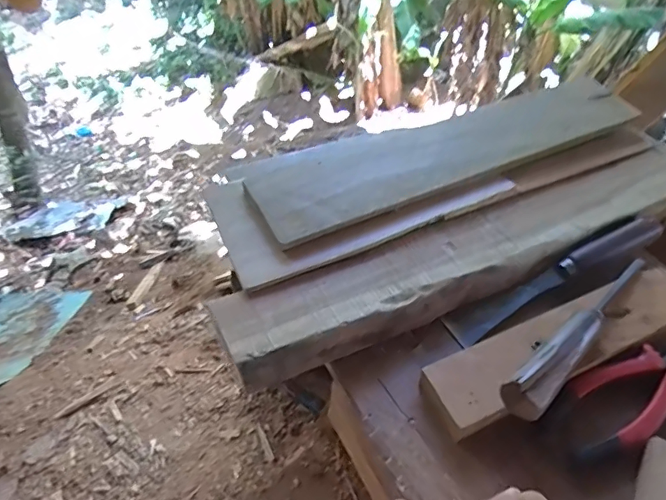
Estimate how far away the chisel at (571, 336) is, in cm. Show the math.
Endpoints: (644, 262), (505, 406)
Physical size ≈ 17.2 cm
Apparent size = √((644 - 505)² + (406 - 262)²) = 200 px
Focal length ≈ 480 px
Depth = focal length · physical size / apparent size = 480 · 17.2 / 200 = 41.3 cm
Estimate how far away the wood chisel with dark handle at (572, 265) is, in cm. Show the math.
Endpoints: (450, 333), (662, 226)
Physical size ≈ 24.0 cm
Apparent size = √((662 - 450)² + (333 - 226)²) = 237 px
Depth = focal length · physical size / apparent size = 480 · 24.0 / 237 = 48.6 cm
